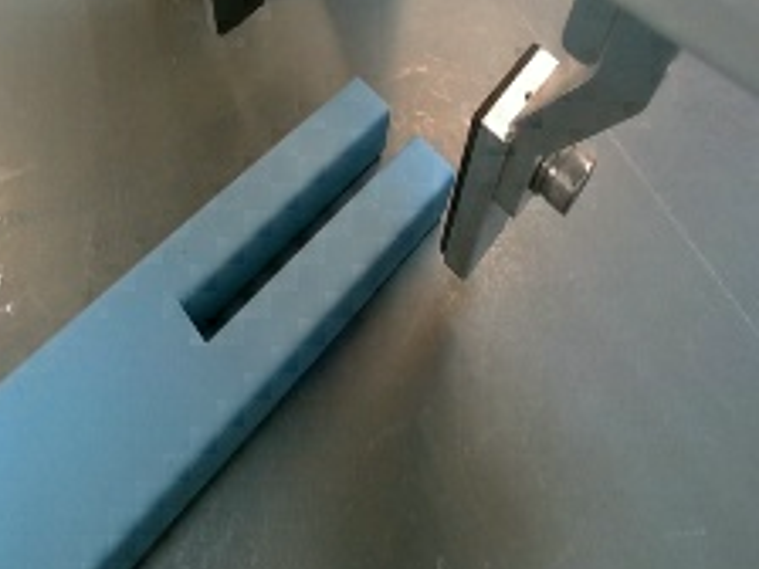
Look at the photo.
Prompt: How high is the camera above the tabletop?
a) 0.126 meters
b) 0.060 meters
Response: a) 0.126 meters

